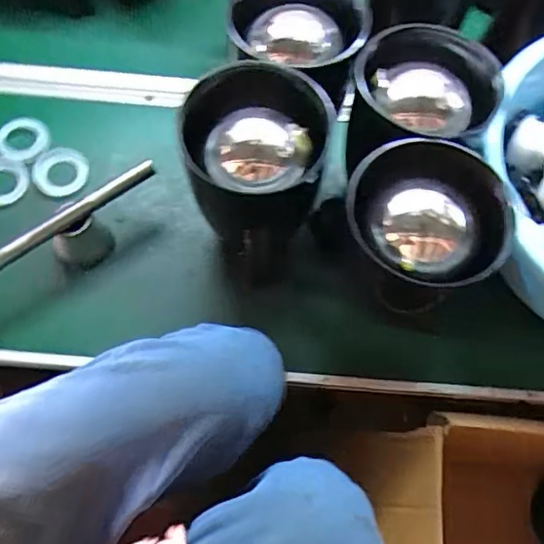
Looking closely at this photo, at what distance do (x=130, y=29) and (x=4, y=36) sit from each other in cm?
22.8

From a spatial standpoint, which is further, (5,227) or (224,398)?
(5,227)

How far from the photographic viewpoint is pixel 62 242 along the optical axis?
57.7cm

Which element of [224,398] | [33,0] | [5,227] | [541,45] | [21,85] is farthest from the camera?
[33,0]

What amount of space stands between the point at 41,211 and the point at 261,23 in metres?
0.318

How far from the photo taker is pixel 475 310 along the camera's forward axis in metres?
0.570

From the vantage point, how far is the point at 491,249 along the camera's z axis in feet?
1.362

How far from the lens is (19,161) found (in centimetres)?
63.1

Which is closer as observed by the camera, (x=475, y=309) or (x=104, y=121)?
(x=475, y=309)

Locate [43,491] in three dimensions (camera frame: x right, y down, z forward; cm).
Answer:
(-17.1, 16.4, 40.7)

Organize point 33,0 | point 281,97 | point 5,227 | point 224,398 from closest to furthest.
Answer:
point 224,398, point 281,97, point 5,227, point 33,0

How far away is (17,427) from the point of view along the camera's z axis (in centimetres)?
44.0

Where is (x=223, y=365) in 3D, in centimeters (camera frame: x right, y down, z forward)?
(-3.8, 7.3, 42.9)

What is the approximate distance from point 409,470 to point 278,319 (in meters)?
0.202

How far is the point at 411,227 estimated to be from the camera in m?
0.449

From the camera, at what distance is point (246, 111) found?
0.477 meters

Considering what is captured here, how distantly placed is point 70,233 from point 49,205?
0.083 metres

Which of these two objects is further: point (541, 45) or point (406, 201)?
point (541, 45)

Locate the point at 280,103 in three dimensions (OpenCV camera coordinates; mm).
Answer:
(7, -146, 473)

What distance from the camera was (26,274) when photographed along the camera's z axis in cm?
60.2

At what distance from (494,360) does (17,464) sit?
18.35 inches

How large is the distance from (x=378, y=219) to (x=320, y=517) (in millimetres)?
231

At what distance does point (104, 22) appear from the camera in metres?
0.789
